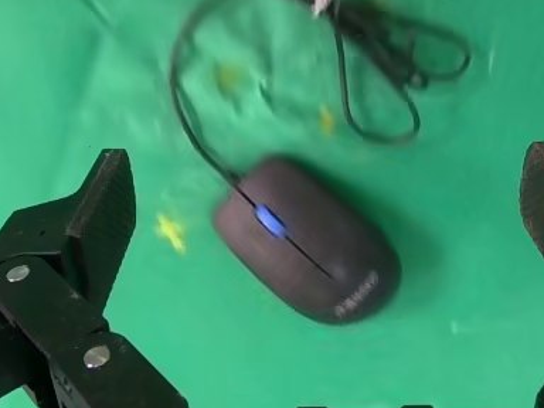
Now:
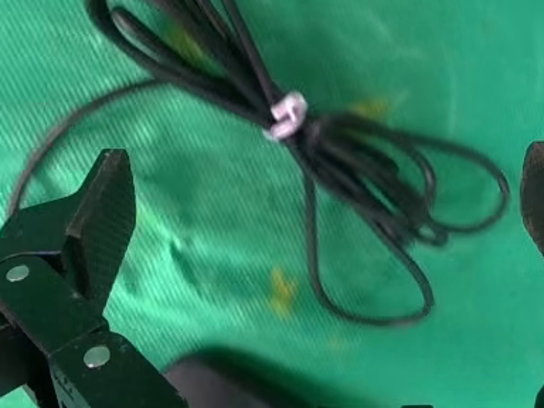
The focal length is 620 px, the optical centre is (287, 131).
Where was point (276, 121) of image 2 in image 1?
[319, 4]
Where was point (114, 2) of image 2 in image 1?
out of view
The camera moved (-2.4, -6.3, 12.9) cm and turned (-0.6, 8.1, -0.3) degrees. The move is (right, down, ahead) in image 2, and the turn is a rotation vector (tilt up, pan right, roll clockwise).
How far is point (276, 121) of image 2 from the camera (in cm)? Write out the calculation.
Match in image 1: (319, 4)
Lens distortion: small
Corrected for the turn = (319, 4) rotated by (0.6, -8.1, 0.3) degrees = (232, -3)
Shift in y = -3 − 121 = -124 px
Pixels from centre = -3 − 131 = -134 px
Depth = (focal length × move down − pixels from centre × move ahead) / shift = (620 × (-6.3) − (-134) × 12.9) / (-124) = (-3906 − (-1728.6)) / (-124) = -2177.4 / (-124) = 17.6 cm
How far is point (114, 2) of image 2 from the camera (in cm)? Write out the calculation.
Match in image 1: out of view, so can't triangulate
Depth by eye ≈ 16.2 cm
